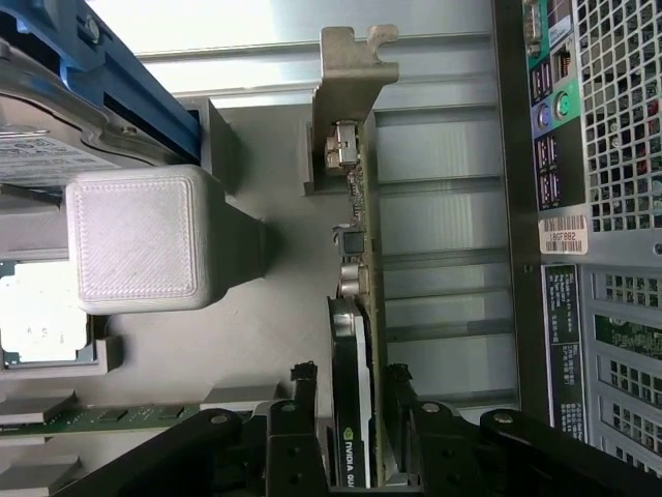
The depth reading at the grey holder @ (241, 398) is 8.0 inches.
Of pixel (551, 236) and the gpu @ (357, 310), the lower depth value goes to the gpu @ (357, 310).
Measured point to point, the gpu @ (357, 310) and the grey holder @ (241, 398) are 3.6 inches apart.
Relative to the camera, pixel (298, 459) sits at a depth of 3.1 inches.
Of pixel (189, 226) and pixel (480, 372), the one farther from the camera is pixel (480, 372).
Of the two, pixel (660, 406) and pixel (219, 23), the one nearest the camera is pixel (660, 406).
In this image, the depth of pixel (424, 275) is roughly 8.8 inches.
